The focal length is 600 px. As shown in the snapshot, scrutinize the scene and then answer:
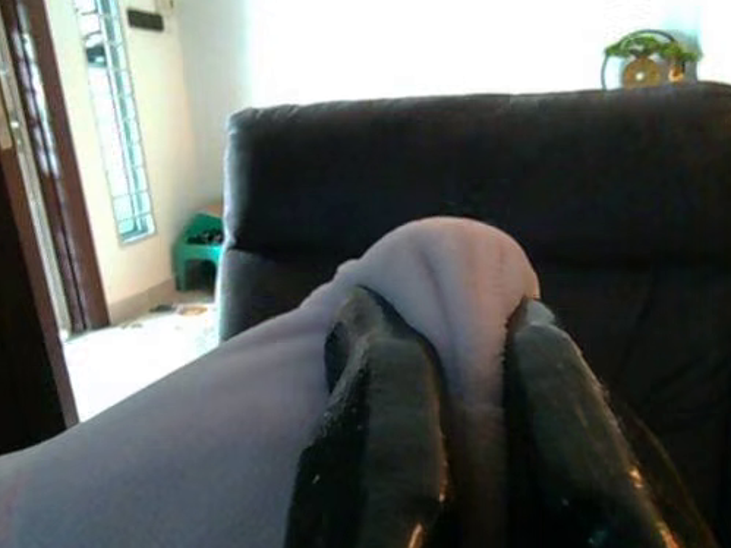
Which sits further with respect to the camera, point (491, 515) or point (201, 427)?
point (201, 427)

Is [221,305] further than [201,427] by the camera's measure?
Yes

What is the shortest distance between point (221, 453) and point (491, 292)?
47 mm

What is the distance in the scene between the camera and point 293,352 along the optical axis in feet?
0.342

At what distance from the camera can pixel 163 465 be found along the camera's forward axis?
8.9cm

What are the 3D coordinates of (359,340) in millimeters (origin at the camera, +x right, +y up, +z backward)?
(-1, -9, -77)

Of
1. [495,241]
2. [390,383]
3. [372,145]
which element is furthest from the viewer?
[372,145]

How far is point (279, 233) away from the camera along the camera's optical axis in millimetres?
808

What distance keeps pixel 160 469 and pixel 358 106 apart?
733mm

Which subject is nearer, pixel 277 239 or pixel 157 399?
pixel 157 399

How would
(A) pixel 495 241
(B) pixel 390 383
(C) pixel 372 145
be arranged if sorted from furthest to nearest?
1. (C) pixel 372 145
2. (A) pixel 495 241
3. (B) pixel 390 383

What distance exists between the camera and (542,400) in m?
0.062

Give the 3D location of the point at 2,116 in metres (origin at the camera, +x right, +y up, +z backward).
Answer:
(-0.657, 0.284, -1.068)

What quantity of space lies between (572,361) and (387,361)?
0.022 meters

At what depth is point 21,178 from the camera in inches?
43.82

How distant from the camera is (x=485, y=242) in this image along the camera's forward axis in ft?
0.294

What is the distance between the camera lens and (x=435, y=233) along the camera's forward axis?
8.9 centimetres

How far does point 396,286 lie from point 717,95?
2.440ft

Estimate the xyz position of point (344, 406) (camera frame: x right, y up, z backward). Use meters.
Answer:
(-0.002, -0.014, -0.063)

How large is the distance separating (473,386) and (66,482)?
0.068 meters

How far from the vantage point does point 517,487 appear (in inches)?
2.47

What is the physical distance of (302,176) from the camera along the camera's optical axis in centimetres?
78.4

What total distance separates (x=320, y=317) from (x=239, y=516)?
0.037m
